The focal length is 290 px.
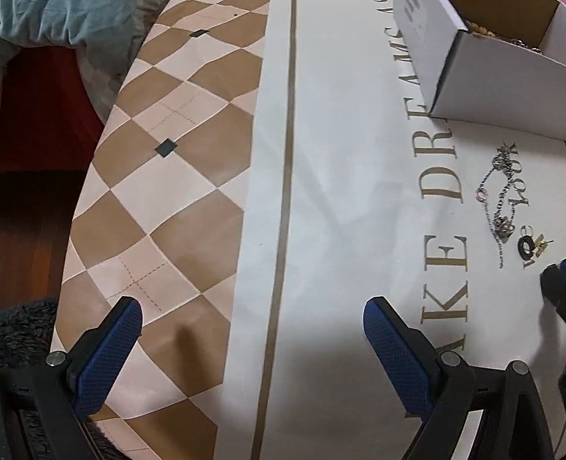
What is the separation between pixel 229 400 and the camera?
0.13 metres

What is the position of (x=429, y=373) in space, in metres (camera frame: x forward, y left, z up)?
(0.068, -0.044, -0.042)

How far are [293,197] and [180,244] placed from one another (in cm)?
6.9

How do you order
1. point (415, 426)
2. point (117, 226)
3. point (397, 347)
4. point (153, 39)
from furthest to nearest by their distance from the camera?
1. point (153, 39)
2. point (117, 226)
3. point (415, 426)
4. point (397, 347)

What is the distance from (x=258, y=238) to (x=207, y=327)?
0.178ft

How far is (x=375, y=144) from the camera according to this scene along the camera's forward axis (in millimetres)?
152

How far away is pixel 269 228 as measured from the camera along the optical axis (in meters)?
0.15

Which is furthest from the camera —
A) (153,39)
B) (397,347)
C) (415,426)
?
(153,39)

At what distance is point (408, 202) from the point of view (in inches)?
5.55

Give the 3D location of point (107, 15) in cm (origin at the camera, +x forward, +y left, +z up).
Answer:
(20.0, 18.6, 23.7)

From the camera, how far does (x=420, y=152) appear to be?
0.482ft

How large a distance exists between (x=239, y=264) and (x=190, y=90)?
0.439 feet

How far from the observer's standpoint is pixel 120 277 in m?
0.15

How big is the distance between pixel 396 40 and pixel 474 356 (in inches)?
8.60

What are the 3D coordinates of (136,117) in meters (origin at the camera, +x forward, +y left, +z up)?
(0.186, 0.111, 0.087)

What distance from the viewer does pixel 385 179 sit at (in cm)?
14.6

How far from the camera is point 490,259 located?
4.97 inches

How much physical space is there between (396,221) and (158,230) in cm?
13.4

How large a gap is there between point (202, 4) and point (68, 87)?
236 mm

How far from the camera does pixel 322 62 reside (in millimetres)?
173

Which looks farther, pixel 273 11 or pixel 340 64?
pixel 273 11

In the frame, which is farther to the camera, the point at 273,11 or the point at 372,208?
the point at 273,11

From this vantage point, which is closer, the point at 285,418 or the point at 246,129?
the point at 285,418
